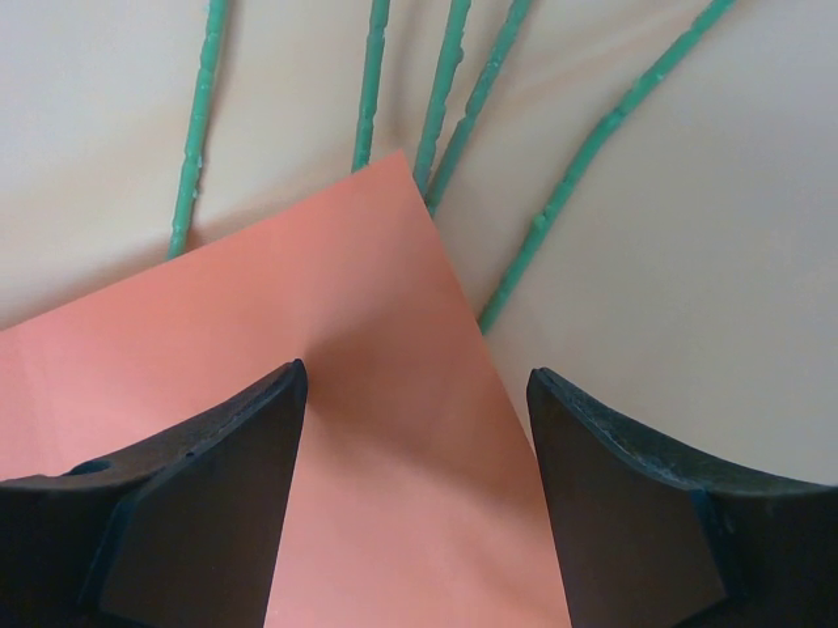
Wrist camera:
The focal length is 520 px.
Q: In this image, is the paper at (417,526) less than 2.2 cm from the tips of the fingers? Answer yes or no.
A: No
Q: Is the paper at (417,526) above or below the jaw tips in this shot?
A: Below
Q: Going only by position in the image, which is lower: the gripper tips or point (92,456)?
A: Point (92,456)
